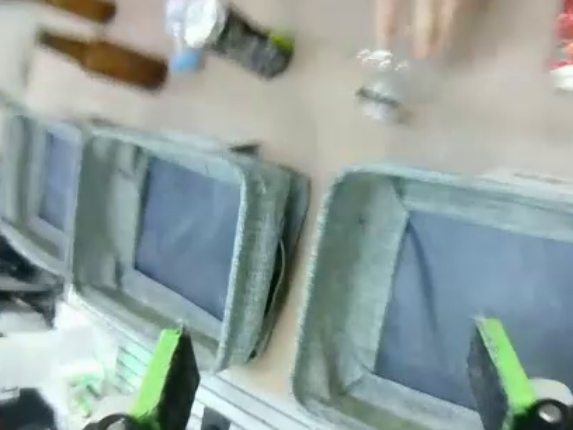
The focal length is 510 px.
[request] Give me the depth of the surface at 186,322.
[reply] 60.1 cm
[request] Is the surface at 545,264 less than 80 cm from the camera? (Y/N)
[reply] Y
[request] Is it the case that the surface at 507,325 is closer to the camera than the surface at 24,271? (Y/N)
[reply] Y
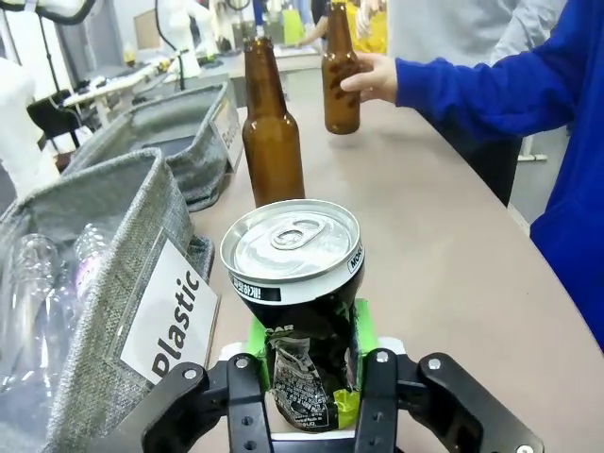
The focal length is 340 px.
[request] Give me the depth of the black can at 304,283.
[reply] 10.1 cm
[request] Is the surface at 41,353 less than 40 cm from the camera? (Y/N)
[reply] Y
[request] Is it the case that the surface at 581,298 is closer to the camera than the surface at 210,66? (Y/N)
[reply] Y
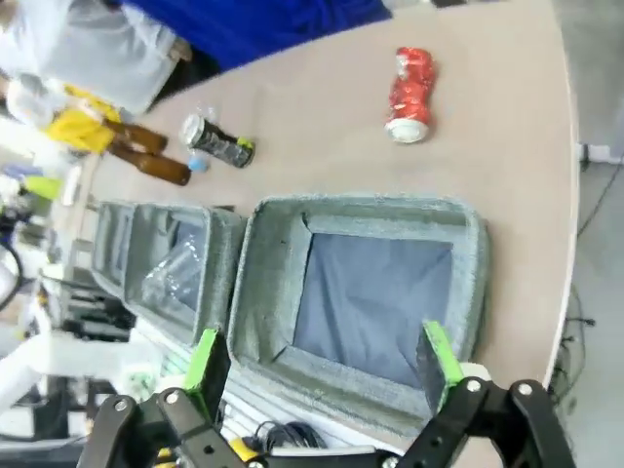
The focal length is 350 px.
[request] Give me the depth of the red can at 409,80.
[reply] 39.9 cm
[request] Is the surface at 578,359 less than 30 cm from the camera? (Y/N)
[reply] N
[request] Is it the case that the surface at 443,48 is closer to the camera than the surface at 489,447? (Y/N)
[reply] N
